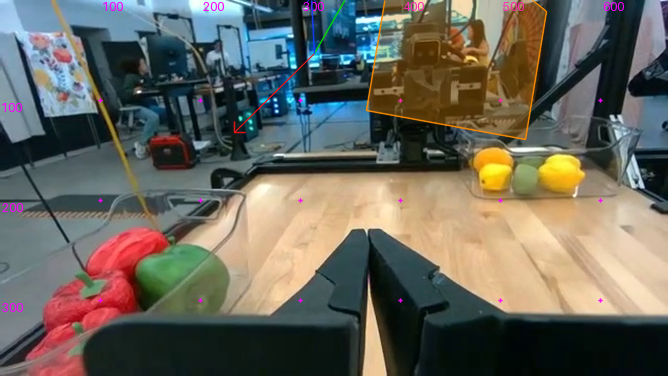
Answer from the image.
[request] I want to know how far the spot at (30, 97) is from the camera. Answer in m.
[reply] Approximately 4.5 m.
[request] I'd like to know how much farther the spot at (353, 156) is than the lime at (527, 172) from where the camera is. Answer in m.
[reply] 0.3 m more distance.
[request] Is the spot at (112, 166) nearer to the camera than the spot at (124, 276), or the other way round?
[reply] The spot at (124, 276) is closer.
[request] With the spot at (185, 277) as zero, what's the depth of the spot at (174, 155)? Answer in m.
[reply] Depth difference is 3.8 m.
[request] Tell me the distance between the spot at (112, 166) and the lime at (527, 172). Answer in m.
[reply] About 5.0 m.
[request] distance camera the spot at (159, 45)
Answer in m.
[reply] Approximately 3.7 m.
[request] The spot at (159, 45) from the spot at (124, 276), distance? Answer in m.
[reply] About 4.2 m.
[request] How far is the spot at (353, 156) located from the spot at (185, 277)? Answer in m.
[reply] That's roughly 0.6 m.
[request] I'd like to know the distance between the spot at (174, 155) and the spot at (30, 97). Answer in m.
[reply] Straight line: 2.3 m.
